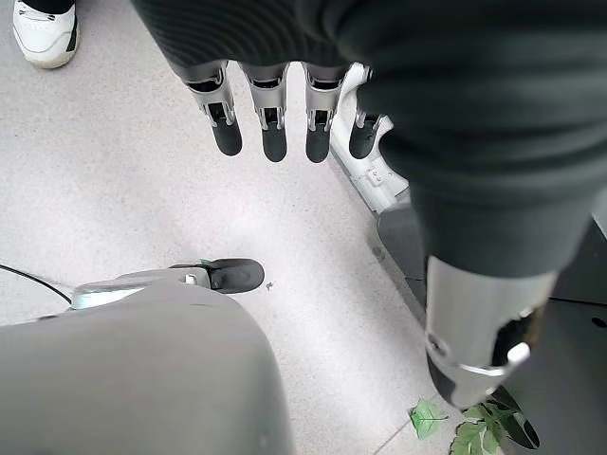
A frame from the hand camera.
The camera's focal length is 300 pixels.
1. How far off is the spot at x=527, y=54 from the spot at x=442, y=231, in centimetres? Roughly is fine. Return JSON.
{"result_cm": 4}
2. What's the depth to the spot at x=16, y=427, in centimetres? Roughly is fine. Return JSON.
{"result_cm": 11}
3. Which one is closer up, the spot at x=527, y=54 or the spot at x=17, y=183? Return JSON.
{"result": "spot at x=527, y=54"}
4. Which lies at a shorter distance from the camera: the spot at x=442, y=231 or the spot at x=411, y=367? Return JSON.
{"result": "spot at x=442, y=231"}
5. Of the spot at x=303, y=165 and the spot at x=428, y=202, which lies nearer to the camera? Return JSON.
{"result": "spot at x=428, y=202"}
